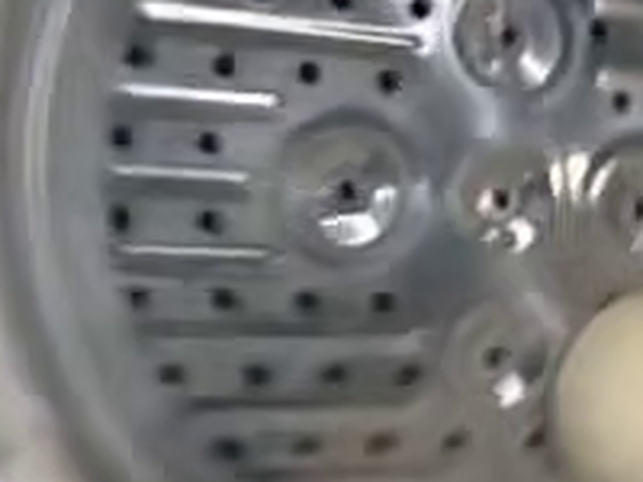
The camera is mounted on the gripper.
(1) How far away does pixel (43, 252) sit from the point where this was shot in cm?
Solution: 31.4
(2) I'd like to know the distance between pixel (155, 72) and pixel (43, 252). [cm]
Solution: 6.0
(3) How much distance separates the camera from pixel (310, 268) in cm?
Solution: 33.7
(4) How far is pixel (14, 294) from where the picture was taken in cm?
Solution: 30.6
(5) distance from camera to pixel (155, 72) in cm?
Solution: 32.8
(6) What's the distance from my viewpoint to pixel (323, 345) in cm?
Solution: 33.7
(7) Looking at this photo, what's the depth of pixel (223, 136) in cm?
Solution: 33.3
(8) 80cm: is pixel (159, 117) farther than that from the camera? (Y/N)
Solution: N
